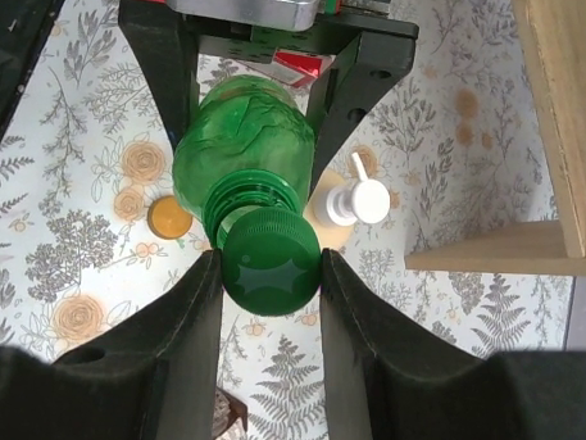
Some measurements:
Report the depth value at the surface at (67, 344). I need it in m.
About 0.418 meters from the camera.

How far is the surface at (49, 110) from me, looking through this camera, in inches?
The depth is 16.6 inches.

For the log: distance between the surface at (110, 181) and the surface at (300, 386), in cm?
Somewhere around 27.1 centimeters.

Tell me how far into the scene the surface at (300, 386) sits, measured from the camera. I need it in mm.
It's roughly 510 millimeters from the lens.

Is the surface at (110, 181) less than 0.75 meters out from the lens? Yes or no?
yes

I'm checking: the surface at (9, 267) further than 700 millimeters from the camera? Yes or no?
no

